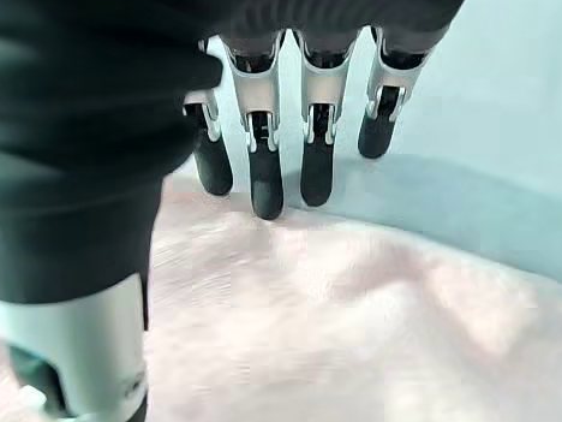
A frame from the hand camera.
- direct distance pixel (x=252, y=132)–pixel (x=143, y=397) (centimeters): 10.1
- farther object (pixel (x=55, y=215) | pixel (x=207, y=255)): pixel (x=207, y=255)
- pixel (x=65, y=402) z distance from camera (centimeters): 6.9
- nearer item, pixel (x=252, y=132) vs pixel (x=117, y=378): pixel (x=117, y=378)
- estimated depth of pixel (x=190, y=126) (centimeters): 6.8
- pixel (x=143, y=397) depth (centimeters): 8.4
